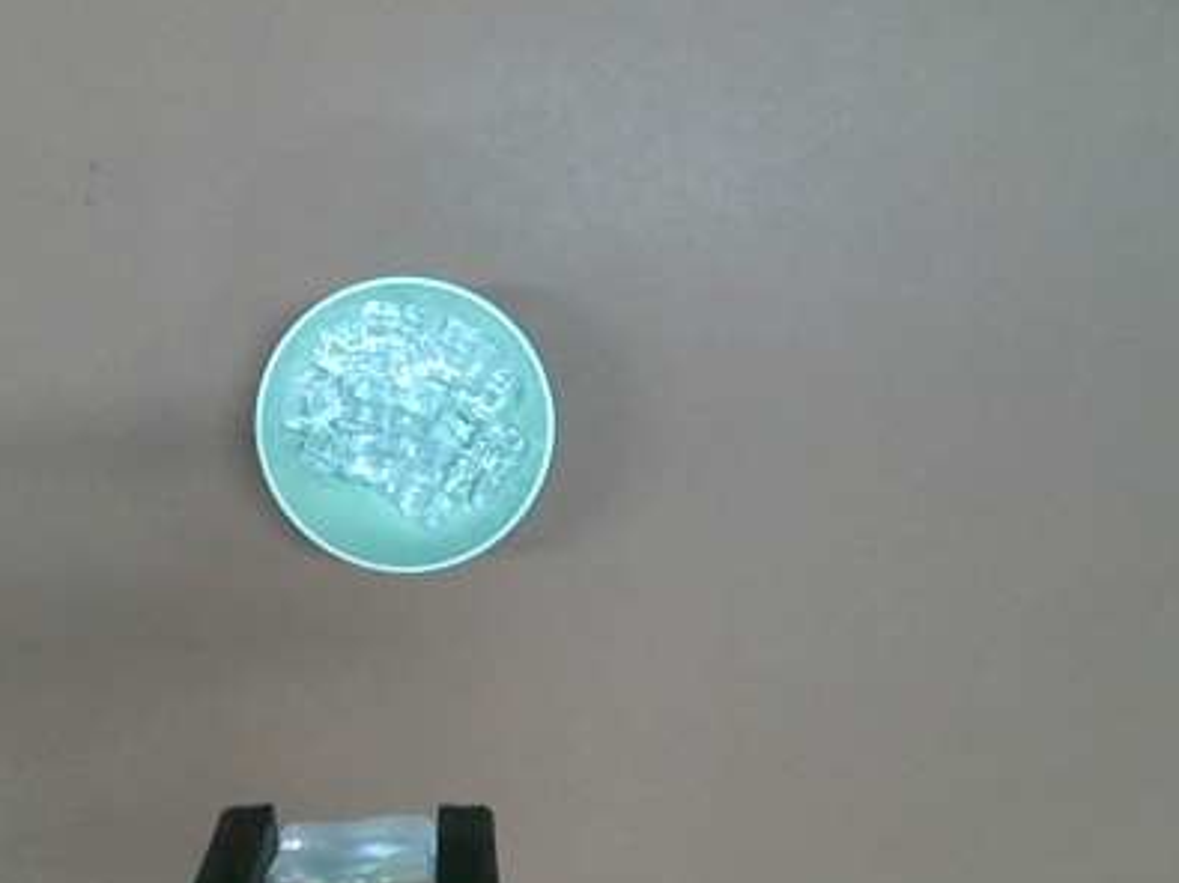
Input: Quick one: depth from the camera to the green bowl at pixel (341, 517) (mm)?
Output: 549 mm.
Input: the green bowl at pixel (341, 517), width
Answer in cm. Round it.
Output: 14 cm.
